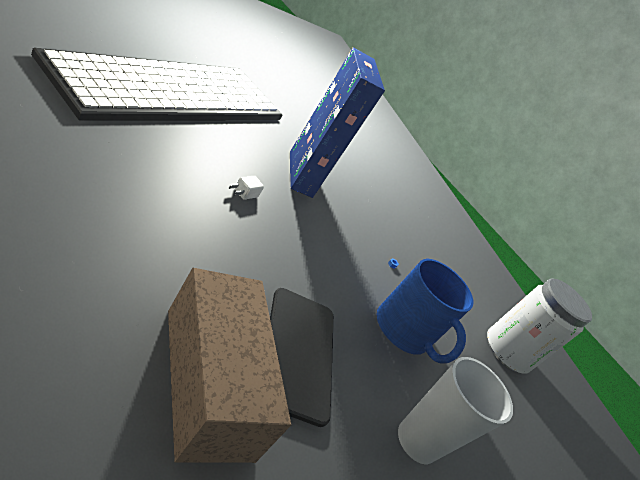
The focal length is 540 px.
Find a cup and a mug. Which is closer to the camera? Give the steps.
Cup: pixel (453, 414), depth: about 49.3 cm
Mug: pixel (425, 313), depth: about 62.0 cm
Comparison: 49.3 < 62.0
Closer: cup
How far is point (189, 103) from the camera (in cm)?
77.4
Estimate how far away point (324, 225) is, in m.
0.762
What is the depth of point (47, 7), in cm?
79.3
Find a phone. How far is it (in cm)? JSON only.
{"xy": [304, 354], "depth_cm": 55.5}
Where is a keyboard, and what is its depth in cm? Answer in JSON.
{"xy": [151, 88], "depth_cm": 75.0}
